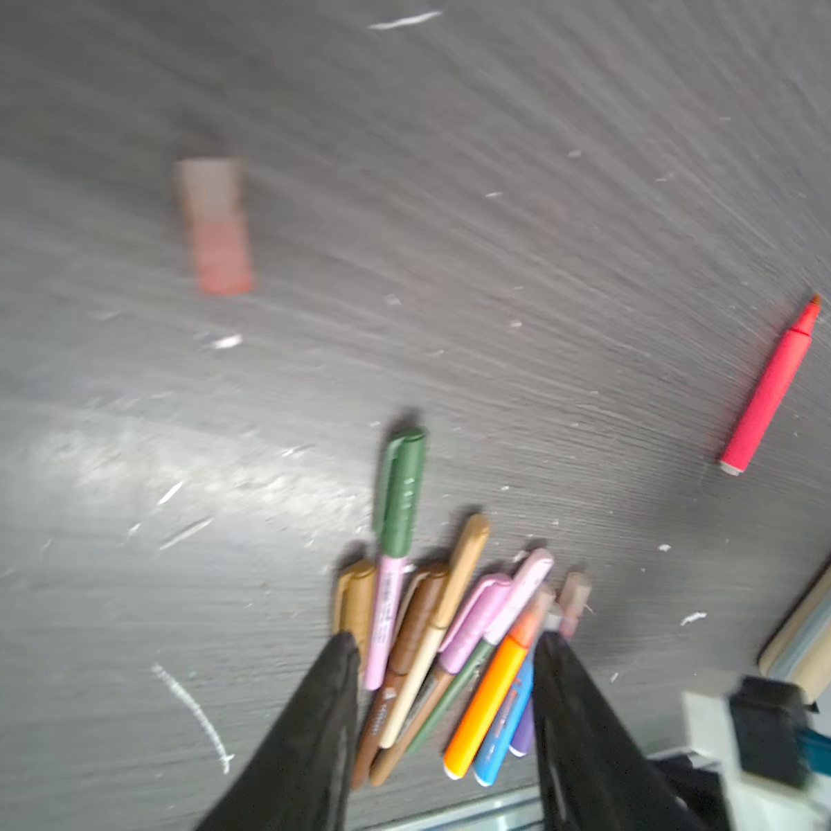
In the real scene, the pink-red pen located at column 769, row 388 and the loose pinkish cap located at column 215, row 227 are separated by 34 cm, point to point.
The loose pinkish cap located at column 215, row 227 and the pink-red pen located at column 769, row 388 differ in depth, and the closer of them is the loose pinkish cap.
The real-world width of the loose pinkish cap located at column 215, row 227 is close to 2 cm.
